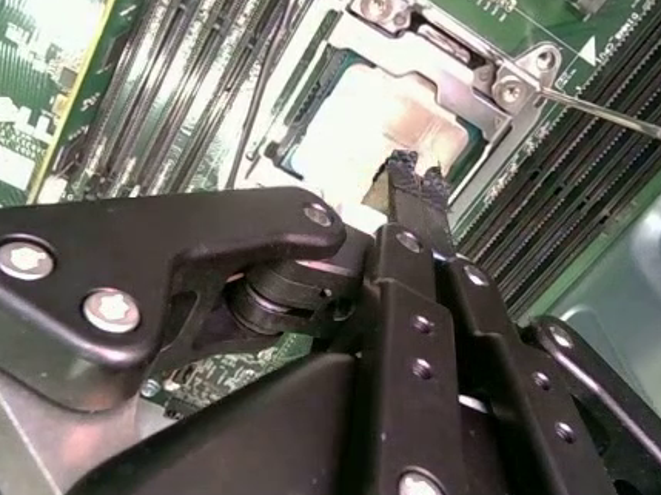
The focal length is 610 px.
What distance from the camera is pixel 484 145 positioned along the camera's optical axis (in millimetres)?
184

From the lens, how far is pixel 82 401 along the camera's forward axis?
0.069 meters

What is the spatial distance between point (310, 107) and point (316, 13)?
2.6cm

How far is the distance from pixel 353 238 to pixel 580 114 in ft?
0.314

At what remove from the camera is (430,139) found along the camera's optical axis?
0.593 feet

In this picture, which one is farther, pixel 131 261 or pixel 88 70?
pixel 88 70

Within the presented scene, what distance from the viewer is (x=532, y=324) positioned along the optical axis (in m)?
0.121

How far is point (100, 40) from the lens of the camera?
0.478 feet

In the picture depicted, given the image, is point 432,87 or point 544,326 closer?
point 544,326

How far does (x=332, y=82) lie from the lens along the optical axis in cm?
17.4

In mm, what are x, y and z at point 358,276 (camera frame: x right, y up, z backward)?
(5, -5, -115)

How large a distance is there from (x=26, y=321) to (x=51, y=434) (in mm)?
13

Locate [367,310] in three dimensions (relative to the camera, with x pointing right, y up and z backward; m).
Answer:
(0.006, -0.010, -0.098)

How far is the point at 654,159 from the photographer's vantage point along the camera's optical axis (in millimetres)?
186

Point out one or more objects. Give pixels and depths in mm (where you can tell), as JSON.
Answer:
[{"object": "cpu", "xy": [350, 125], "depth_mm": 179}, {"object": "thin metal locking lever", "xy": [635, 125]}]

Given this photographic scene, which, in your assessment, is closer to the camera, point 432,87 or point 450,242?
point 450,242

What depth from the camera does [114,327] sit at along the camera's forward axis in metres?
0.069

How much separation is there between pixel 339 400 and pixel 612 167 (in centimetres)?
14.7
